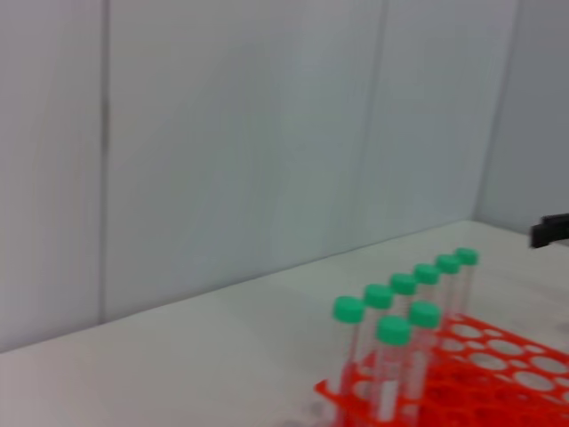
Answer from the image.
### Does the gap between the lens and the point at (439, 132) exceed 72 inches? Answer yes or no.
No.

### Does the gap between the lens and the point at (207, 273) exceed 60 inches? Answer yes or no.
No.

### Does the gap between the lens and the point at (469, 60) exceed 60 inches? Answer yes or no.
No.

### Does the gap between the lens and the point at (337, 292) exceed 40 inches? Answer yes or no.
No.

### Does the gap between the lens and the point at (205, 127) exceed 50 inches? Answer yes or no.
No.

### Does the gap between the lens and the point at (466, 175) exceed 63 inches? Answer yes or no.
No.

